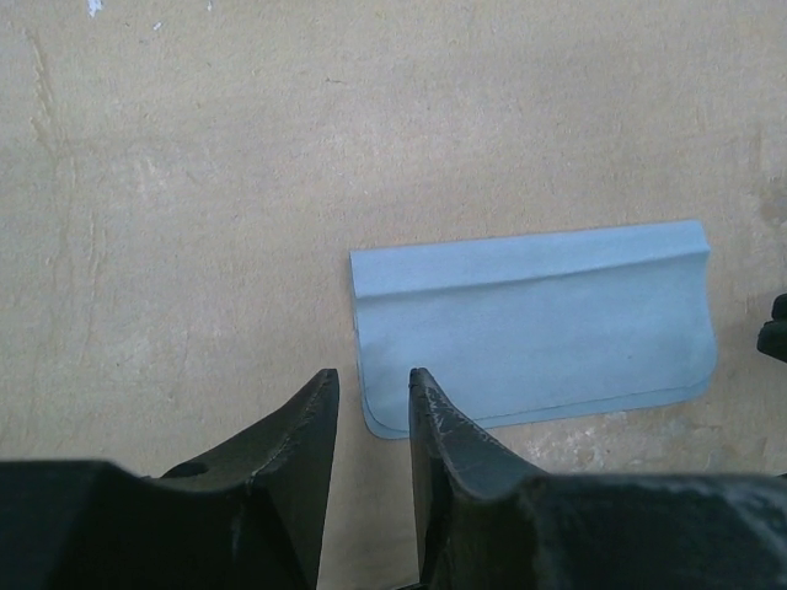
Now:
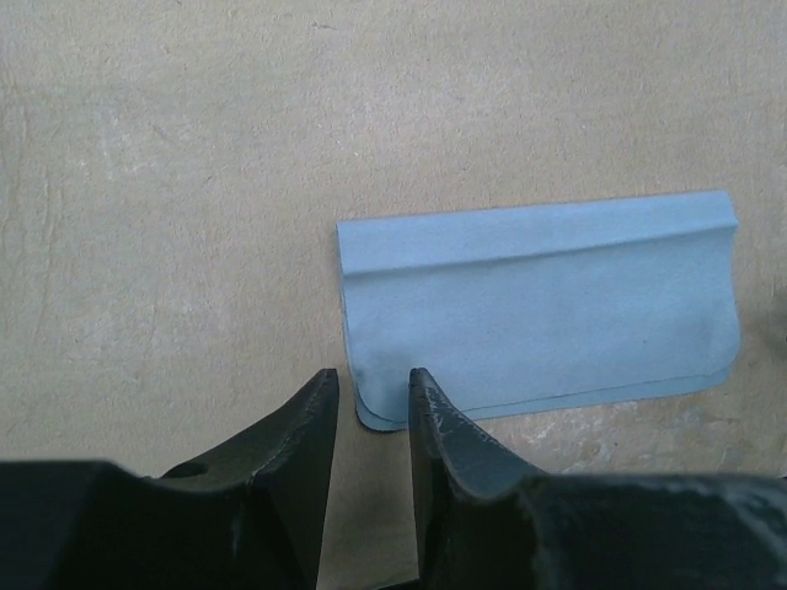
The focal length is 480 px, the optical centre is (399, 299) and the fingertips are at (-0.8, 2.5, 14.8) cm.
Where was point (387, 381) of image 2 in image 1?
[394, 393]
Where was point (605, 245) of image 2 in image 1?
[591, 270]
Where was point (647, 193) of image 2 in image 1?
[628, 222]
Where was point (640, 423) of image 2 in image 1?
[629, 431]
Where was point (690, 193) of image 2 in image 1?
[666, 222]
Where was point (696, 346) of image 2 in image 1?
[677, 360]
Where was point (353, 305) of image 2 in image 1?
[365, 326]
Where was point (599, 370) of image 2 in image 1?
[589, 383]
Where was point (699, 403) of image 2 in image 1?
[683, 412]
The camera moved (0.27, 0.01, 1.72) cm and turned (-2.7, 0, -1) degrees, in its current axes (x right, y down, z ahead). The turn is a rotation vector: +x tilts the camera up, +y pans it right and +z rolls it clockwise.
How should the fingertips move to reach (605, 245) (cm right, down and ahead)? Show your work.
Same point in image 1: (591, 270)
Lens distortion: small
With the camera's turn undone = (591, 270) rotated by (2.7, 0, 1) degrees = (592, 251)
Parallax in x = 592 - 605 = -13 px
Pixels from centre = 592 - 399 = 193 px
Depth = (focal length · move right - pixels from centre · move ahead) / parallax = (480 · 0.27 - 193 · 1.72) / (-13) = (129.6 - 331.96) / (-13) = -202.36 / (-13) = 15.6 cm
Right of the camera = (x - centre x) · depth / focal length = (605 - 399) · 15.6 / 480 = 6.7 cm
Down from the camera = (y - centre y) · depth / focal length = (245 - 299) · 15.6 / 480 = -1.8 cm
From the fingertips = (right, down, depth) - fingertips = (6.7, -1.8, 15.6) - (-0.8, 2.5, 14.8) = (7.5, -4.3, 0.8) cm
Would the fingertips close on that exact spot? no
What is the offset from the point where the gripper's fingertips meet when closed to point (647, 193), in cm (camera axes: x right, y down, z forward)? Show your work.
Same point in image 1: (628, 222)
Lens distortion: small
With the camera's turn undone = (628, 222) rotated by (2.7, 0, 1) degrees = (631, 203)
Parallax in x = 631 - 647 = -16 px
Pixels from centre = 631 - 399 = 232 px
Depth = (focal length · move right - pixels from centre · move ahead) / parallax = (480 · 0.27 - 232 · 1.72) / (-16) = (129.6 - 399.04) / (-16) = -269.44 / (-16) = 16.8 cm
Right of the camera = (x - centre x) · depth / focal length = (647 - 399) · 16.8 / 480 = 8.7 cm
Down from the camera = (y - centre y) · depth / focal length = (193 - 299) · 16.8 / 480 = -3.7 cm
From the fingertips = (right, down, depth) - fingertips = (8.7, -3.7, 16.8) - (-0.8, 2.5, 14.8) = (9.5, -6.2, 2.0) cm
Would the fingertips close on that exact spot? no
